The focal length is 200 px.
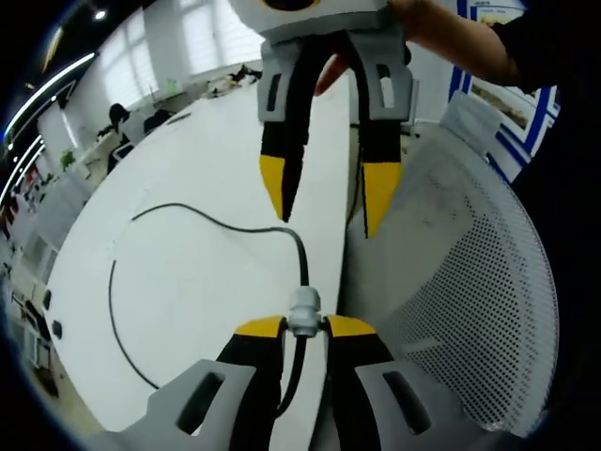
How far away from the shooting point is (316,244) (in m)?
0.337

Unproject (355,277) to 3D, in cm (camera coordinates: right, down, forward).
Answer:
(8.2, 7.9, 29.8)

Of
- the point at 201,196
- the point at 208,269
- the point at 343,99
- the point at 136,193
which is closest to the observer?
the point at 208,269

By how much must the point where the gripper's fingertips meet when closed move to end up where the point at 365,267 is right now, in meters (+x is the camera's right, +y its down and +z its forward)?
(0.090, 0.001, 0.166)

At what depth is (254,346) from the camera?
0.072 meters

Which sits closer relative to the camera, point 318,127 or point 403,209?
point 403,209

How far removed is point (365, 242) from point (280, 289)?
0.489 feet

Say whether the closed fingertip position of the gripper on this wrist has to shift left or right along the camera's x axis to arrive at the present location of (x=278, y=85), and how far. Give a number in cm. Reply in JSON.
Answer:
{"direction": "left", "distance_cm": 1.9}

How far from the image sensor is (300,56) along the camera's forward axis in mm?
85

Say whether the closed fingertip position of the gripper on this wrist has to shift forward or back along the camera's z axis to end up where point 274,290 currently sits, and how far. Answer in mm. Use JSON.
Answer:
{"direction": "forward", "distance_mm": 175}

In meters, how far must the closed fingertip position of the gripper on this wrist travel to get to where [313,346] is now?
0.160

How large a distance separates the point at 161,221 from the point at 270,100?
44.2 centimetres

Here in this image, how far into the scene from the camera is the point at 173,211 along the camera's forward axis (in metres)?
0.411

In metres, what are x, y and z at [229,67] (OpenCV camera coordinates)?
(-0.836, -1.821, 1.601)

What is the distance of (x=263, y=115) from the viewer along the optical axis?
0.108 meters

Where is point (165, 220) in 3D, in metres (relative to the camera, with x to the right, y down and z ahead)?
(-0.331, -0.017, 0.397)

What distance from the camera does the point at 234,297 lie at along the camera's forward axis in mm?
285

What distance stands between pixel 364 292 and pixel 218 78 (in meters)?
1.588

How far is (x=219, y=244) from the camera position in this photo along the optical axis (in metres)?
0.348

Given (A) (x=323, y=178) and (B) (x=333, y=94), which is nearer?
(A) (x=323, y=178)

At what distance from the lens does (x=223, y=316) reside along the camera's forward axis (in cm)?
26.6

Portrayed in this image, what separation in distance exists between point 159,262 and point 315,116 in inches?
27.52

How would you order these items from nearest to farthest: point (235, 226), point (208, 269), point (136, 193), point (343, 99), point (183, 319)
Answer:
point (183, 319) → point (208, 269) → point (235, 226) → point (136, 193) → point (343, 99)

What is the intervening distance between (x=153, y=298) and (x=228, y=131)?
24.77 inches

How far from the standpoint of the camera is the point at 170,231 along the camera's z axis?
37.5 cm

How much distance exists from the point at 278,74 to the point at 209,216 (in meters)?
0.353

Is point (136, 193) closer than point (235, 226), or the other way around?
point (235, 226)
